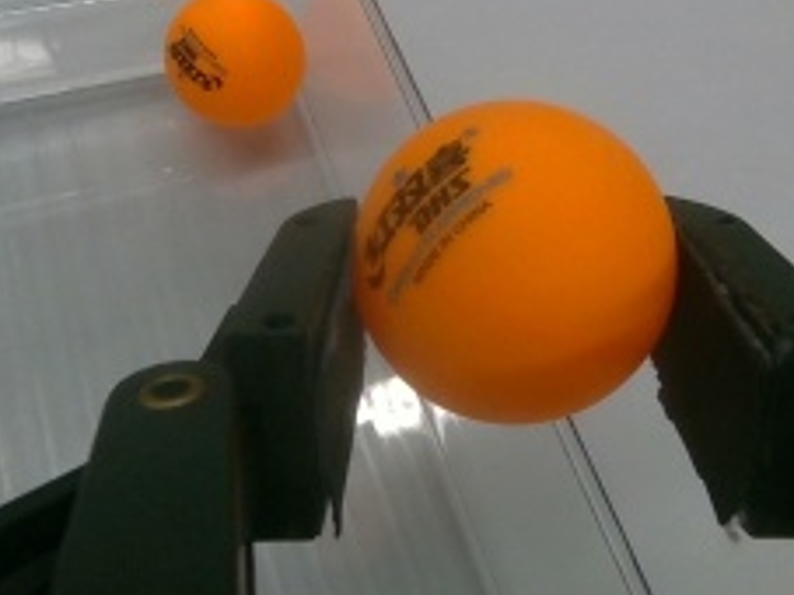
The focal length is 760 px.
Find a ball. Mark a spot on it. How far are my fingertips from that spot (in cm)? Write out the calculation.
Where the fingertips would meet: at (499, 264), depth ≈ 11.4 cm
Ball: at (512, 288), depth ≈ 7.2 cm
Forward = object depth − fingertip depth = 7.2 − 11.4 = -4.2 cm
Right of the fingertips ≈ -0.2 cm
Down from the fingertips ≈ 0.0 cm
Distance = √(forward² + right² + down²) = √((-4.2)² + (-0.2)² + 0.0²) = 4.2 cm
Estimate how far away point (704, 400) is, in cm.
7.9
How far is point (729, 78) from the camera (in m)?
0.293
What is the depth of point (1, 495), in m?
0.182
